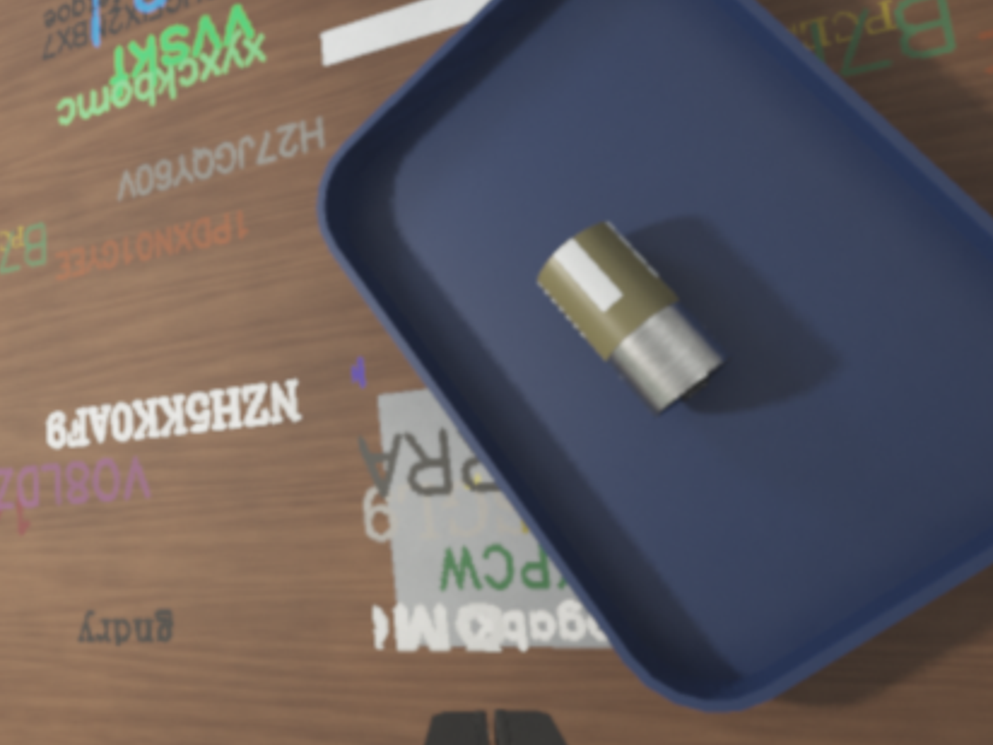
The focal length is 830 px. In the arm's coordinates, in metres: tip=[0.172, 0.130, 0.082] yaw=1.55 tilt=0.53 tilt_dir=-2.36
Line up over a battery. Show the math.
Battery: at (632, 319)
Where the gripper would land: (626, 566)
Offset right in the picture ~ 0.010 m
Offset up in the picture ~ 0.068 m
Picture right, in the arm's axes = (cos(yaw), sin(yaw)) = (cos(1.55), sin(1.55)) = (0.021, 1.000)
Picture up, in the arm's axes = (-sin(yaw), cos(yaw)) = (-1.000, 0.021)
Move = offset right * picture right + offset up * picture up = 0.010 * (0.021, 1.000) + 0.068 * (-1.000, 0.021) = (-0.068, 0.011) m
New position = tip + move = (0.172, 0.130) + (-0.068, 0.011) = (0.104, 0.141) m
Length of the move = sqrt((-0.068)**2 + 0.011**2) = 0.069 m
Already lined up (within 0.02 m)? 0.069 >= 0.02, so no
